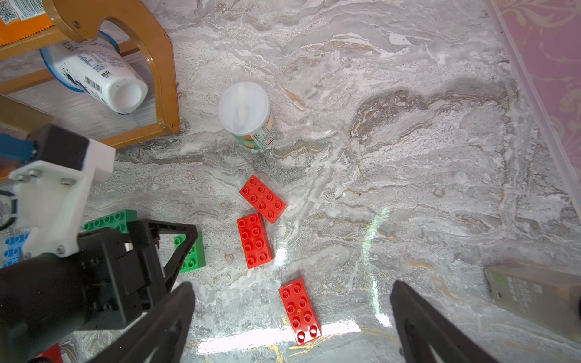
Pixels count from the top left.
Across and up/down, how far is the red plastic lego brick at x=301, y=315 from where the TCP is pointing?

Right 12 mm, then down 166 mm

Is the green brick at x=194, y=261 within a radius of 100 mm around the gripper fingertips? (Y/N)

N

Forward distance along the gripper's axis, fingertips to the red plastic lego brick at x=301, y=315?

91 mm

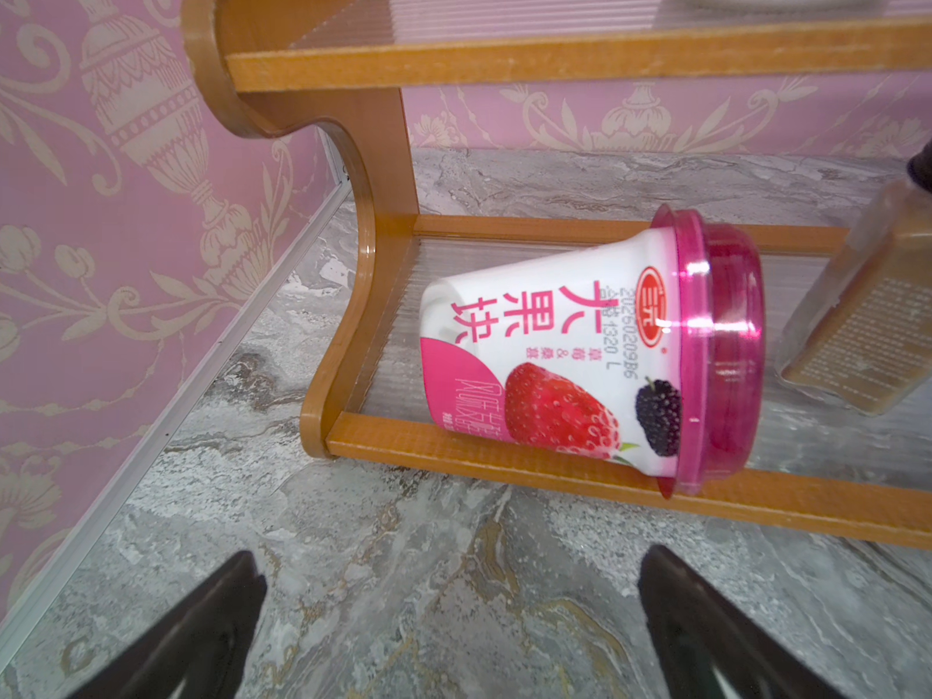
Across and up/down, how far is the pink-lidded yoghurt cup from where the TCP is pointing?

Right 47 mm, then up 26 mm

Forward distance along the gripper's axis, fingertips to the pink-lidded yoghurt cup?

54 mm

